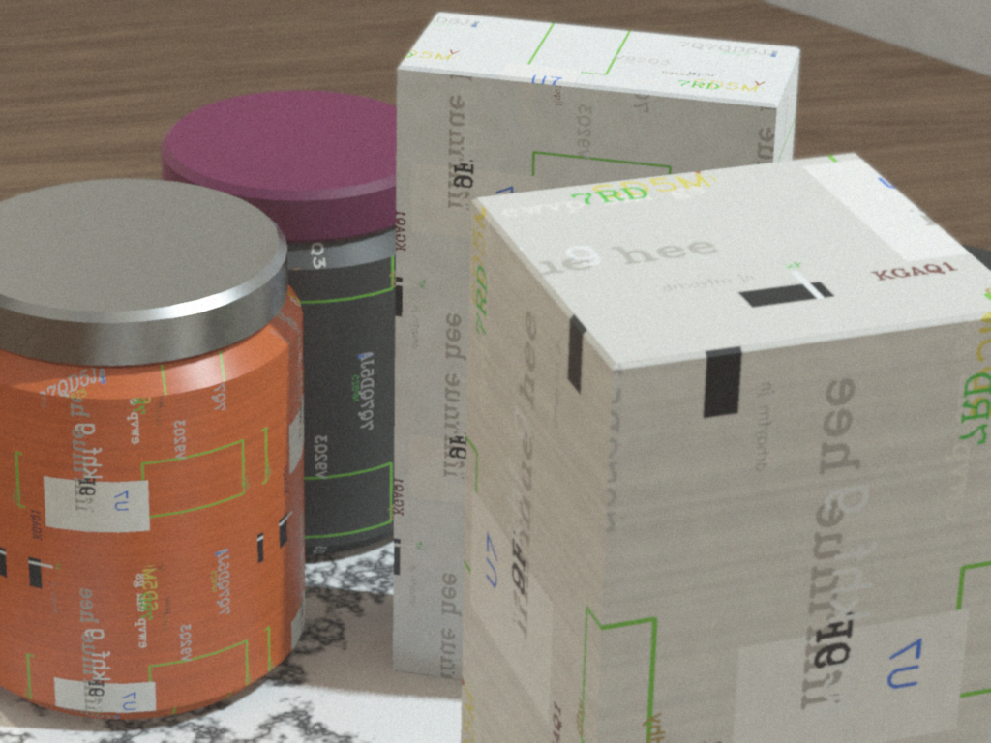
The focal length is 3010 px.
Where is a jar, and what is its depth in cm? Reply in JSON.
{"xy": [147, 448], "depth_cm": 70.9}
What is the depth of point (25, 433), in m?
0.710
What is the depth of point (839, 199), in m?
0.529
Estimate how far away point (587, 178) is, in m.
0.698
